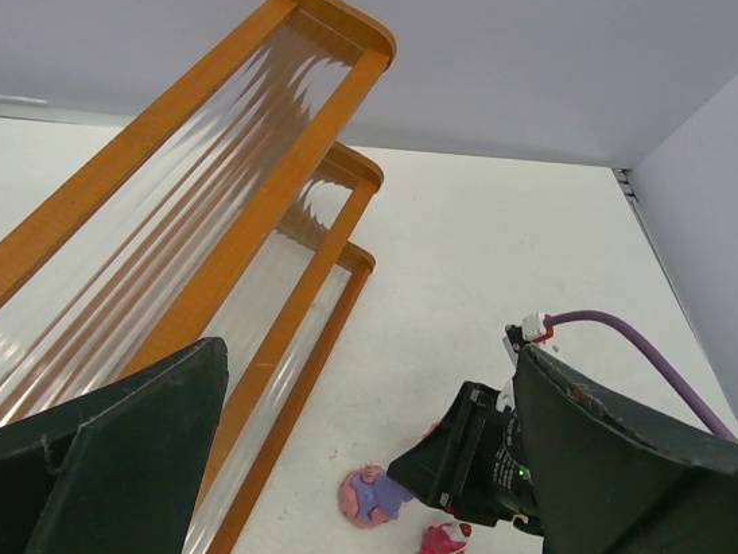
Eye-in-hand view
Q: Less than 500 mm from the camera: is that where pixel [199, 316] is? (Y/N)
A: Y
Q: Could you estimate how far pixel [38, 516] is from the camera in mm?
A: 71 mm
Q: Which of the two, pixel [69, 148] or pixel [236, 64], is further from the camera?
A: Pixel [69, 148]
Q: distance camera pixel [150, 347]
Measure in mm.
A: 264 mm
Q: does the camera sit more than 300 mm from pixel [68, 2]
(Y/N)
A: Y
